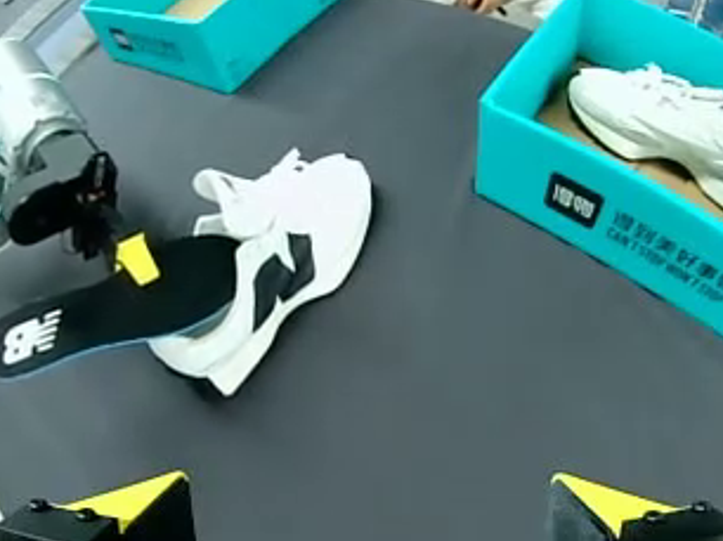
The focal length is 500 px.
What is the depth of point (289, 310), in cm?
49.9
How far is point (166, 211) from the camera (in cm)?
59.7
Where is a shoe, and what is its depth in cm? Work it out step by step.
Position in the image: (301, 218)
Edges: (227, 396), (295, 152)
Apparent span = √((295 − 227)² + (396 − 152)²) = 253 px
Real span ≈ 25.7 cm
Depth = focal length × real span ÷ apparent span = 500 × 25.7 ÷ 253 = 50.8 cm
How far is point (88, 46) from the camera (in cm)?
84.1
